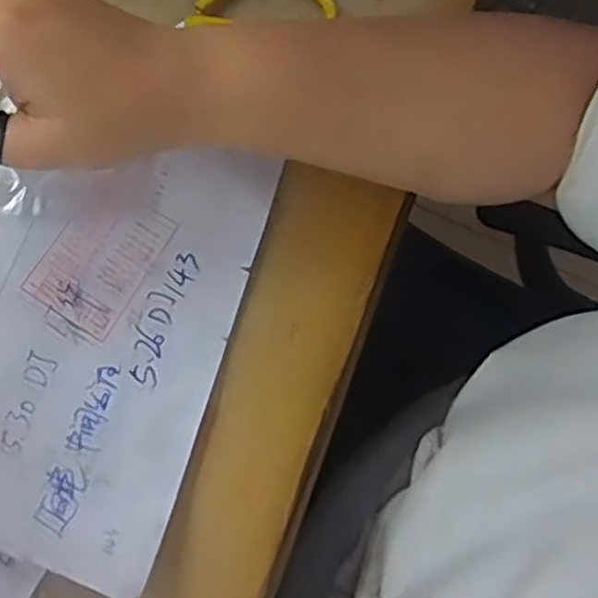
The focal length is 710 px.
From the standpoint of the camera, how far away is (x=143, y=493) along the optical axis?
0.30 meters

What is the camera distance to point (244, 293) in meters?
0.32

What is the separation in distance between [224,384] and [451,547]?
10.1cm

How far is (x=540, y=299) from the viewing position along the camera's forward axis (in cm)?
59.7

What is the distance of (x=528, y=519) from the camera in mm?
289

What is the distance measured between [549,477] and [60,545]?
6.93 inches

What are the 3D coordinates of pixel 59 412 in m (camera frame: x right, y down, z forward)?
(-0.100, 0.045, 0.299)

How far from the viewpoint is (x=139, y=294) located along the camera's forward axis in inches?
12.46

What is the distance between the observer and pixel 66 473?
294 millimetres

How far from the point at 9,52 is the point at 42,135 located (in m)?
0.03

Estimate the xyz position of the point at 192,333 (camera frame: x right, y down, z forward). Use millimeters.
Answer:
(-48, 13, 317)

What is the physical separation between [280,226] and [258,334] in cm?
4.9

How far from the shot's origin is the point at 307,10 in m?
0.36

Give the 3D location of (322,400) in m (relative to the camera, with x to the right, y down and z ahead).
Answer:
(0.007, 0.040, 0.331)

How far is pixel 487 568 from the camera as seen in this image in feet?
0.95

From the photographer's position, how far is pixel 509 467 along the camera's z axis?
302 mm

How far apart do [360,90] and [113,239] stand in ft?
0.42

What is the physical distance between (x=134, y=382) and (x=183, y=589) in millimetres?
78
